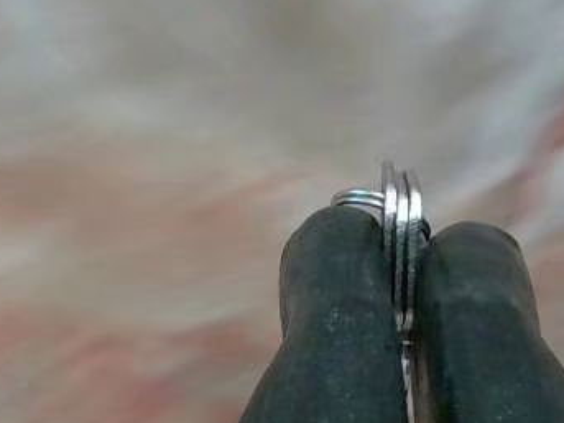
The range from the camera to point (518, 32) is 10 inches.
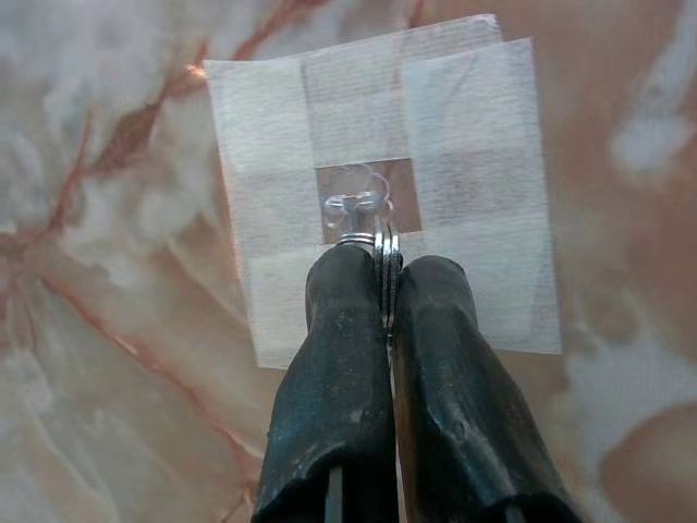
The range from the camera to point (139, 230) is 7 inches.
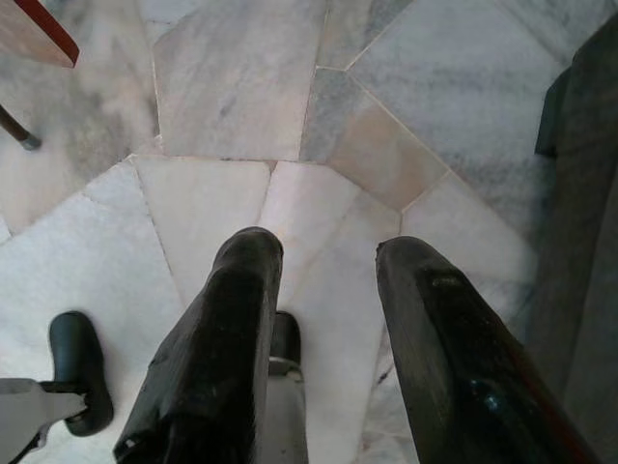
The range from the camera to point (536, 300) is 22 inches.
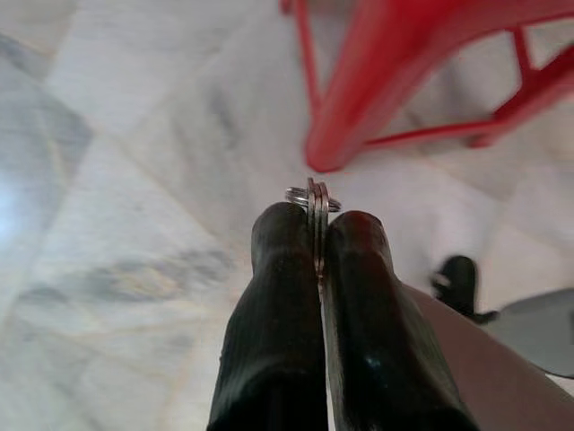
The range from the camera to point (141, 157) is 25 inches.
